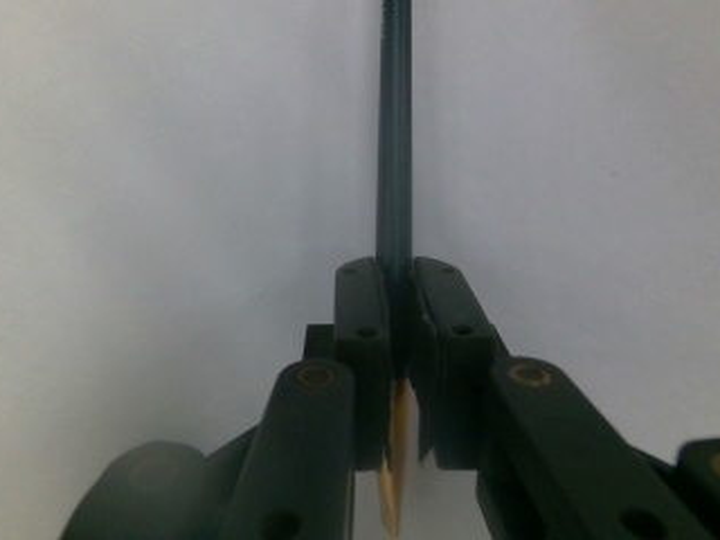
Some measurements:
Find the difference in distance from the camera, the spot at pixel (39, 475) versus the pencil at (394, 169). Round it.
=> 2 centimeters
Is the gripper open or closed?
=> Nearly closed
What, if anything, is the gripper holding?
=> It is holding a dark pencil with a bare wooden tip.
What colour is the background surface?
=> White or light grey
